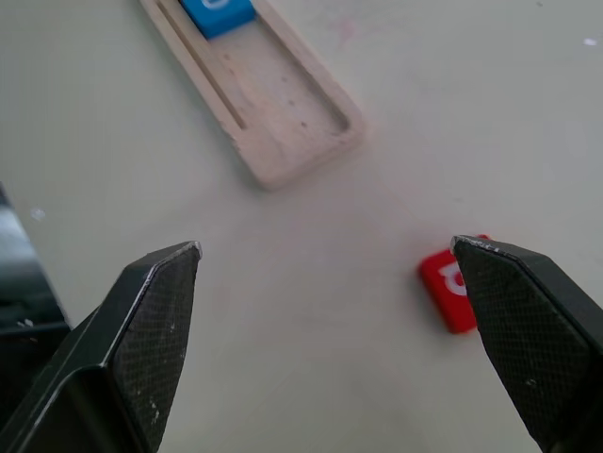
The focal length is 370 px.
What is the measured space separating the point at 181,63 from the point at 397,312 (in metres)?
0.178

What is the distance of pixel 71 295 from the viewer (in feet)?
0.557

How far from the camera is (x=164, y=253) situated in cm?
8.6

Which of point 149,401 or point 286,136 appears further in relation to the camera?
point 286,136

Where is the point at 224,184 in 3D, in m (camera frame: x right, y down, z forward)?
(-0.035, -0.020, 0.182)

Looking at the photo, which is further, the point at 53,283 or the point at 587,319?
the point at 53,283

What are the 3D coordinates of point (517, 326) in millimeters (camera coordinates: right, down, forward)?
(44, 20, 73)

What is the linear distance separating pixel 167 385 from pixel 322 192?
11.9cm

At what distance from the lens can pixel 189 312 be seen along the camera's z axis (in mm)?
89

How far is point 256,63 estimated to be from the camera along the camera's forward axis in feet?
0.669

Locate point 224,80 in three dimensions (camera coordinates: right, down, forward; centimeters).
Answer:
(-3.9, -7.8, 20.0)

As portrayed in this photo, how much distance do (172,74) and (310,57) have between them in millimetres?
78

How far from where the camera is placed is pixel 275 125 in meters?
0.189

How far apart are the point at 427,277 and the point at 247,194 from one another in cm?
8.9

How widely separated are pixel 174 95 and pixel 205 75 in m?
0.021

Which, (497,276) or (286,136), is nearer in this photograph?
(497,276)

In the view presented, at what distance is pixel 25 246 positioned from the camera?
0.181 metres

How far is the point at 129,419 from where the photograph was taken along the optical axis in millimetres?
60

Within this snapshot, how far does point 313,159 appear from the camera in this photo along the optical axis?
0.586 feet

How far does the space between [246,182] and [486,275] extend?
12.2 centimetres

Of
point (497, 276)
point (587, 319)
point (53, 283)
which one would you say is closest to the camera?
point (587, 319)

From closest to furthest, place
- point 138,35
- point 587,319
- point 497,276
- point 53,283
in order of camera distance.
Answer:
1. point 587,319
2. point 497,276
3. point 53,283
4. point 138,35

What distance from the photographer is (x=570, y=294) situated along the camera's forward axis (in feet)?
0.210
